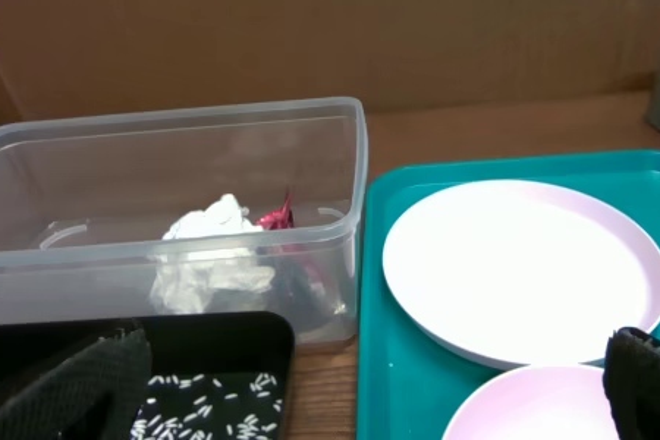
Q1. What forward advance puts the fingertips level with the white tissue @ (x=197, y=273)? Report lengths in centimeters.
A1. 13.3

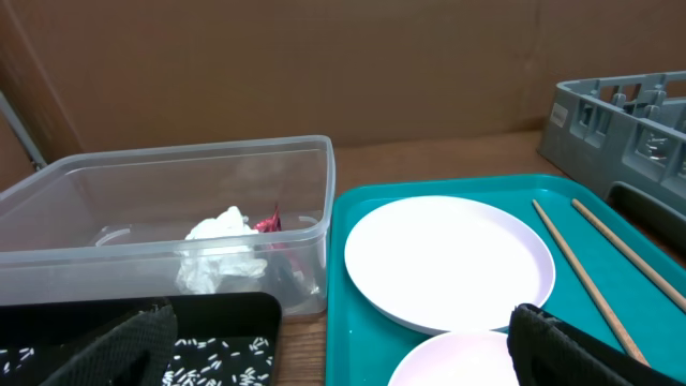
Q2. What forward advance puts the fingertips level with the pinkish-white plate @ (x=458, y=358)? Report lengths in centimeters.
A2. 8.0

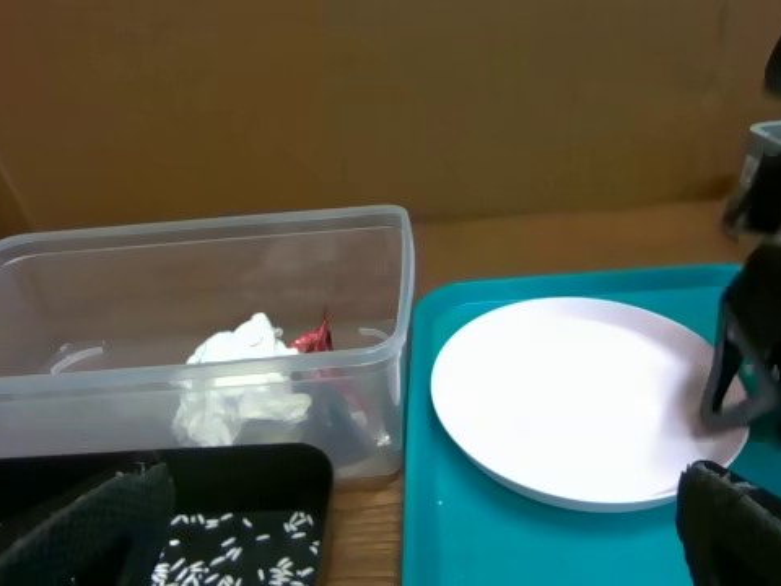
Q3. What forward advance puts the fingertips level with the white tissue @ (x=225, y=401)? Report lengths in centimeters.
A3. 13.4

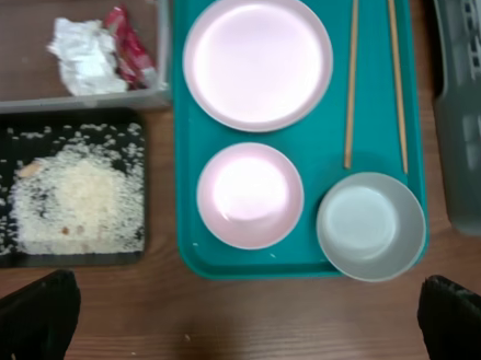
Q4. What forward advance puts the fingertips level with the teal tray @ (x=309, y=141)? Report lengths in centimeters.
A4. 35.0

